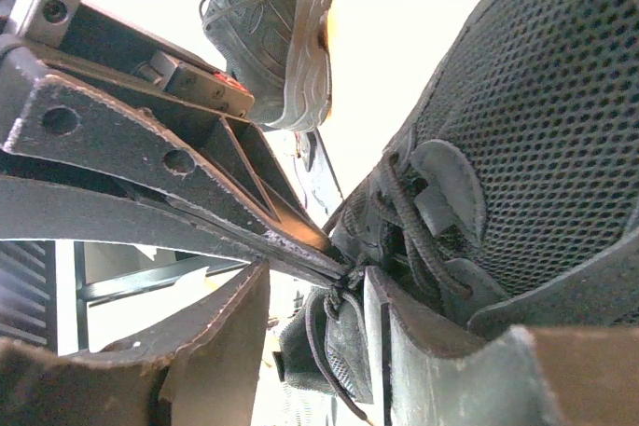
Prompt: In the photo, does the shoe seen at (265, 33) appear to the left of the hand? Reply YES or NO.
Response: YES

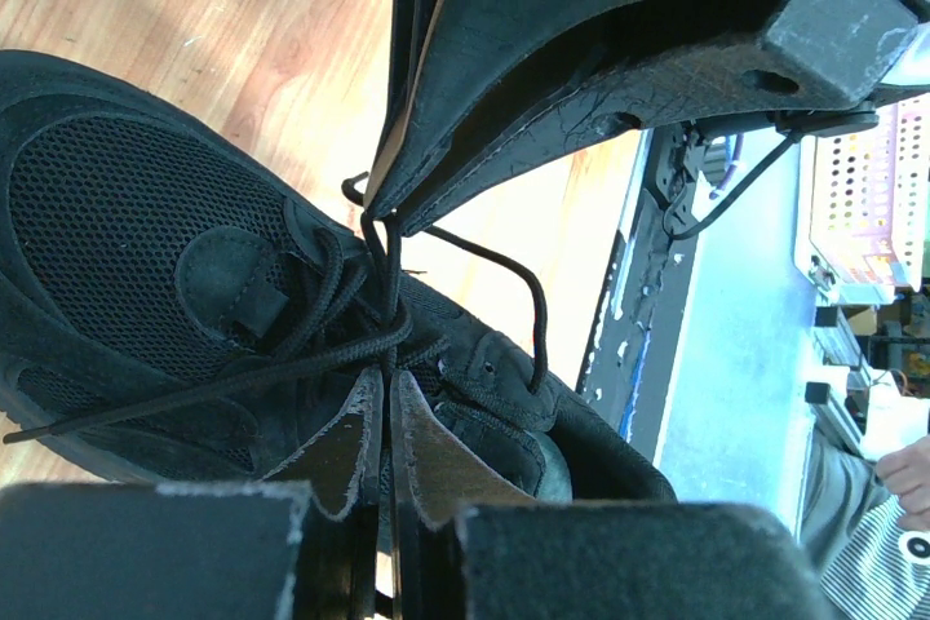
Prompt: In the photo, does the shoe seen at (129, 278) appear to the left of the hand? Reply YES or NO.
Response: YES

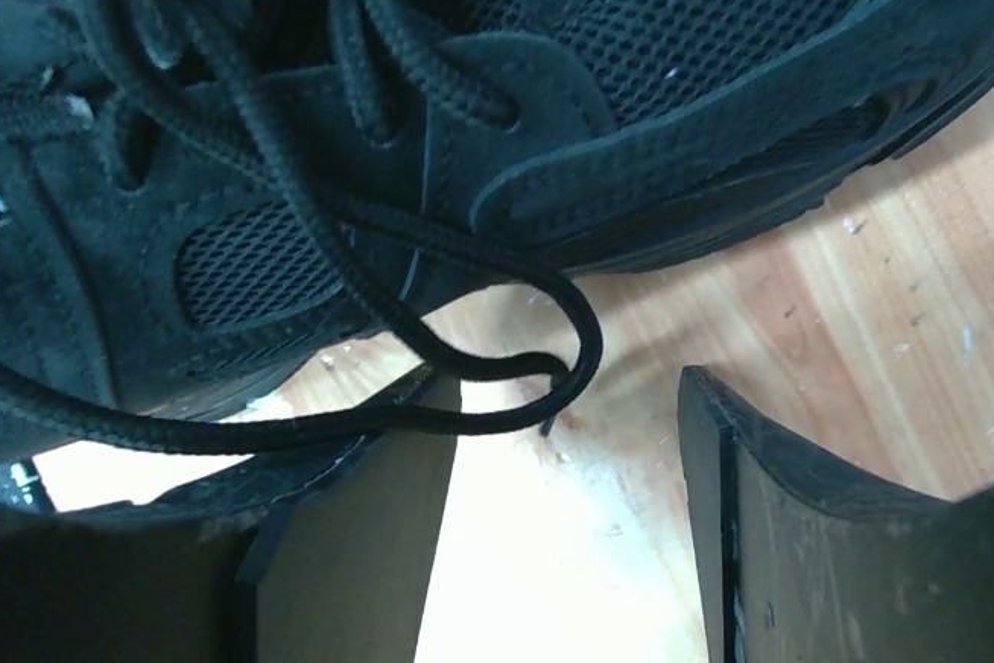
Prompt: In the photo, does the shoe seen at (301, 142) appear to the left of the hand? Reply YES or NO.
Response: YES

